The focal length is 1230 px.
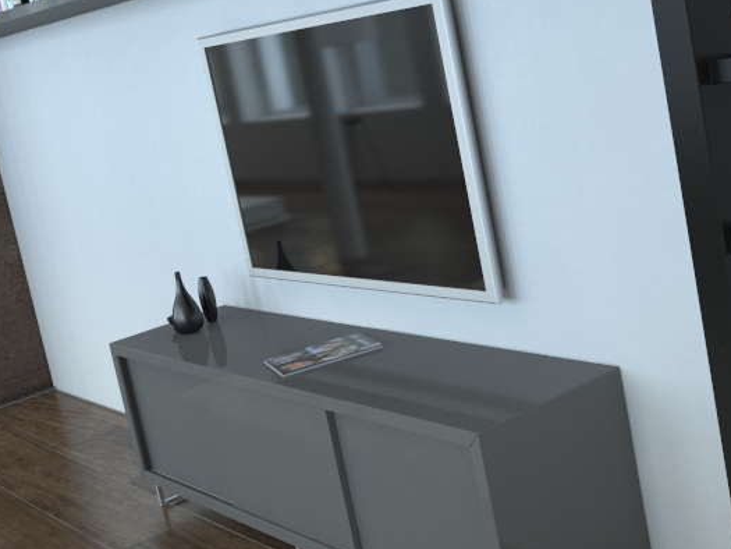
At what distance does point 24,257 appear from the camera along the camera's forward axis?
246 inches

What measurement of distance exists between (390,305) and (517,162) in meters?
0.80

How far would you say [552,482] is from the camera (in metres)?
2.82

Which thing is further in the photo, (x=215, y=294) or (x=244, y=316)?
(x=215, y=294)

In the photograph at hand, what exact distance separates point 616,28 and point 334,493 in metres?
1.46

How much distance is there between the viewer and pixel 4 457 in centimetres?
541

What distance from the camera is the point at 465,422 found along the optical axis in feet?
9.08

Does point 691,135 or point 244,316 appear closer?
point 691,135

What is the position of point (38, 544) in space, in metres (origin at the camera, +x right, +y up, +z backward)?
(-1.10, -0.91, -4.33)

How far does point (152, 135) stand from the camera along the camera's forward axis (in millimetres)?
4675

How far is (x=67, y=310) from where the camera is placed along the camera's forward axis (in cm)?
594

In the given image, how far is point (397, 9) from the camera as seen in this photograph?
10.3ft

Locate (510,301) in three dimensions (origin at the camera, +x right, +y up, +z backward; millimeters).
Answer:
(377, -70, -3196)

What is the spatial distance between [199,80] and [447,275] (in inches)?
55.4

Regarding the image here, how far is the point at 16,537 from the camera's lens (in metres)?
4.45

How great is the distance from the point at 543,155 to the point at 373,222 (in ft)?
2.34

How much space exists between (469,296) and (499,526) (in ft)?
2.28

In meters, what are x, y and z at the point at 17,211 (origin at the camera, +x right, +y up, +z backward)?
(-1.68, 0.31, -6.14)

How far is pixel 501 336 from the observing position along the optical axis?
327 centimetres

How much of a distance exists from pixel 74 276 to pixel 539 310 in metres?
3.17

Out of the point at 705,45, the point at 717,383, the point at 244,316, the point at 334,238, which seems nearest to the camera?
the point at 705,45

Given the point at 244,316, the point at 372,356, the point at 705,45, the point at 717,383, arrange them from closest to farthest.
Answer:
the point at 705,45 < the point at 717,383 < the point at 372,356 < the point at 244,316

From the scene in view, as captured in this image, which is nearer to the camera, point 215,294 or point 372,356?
point 372,356
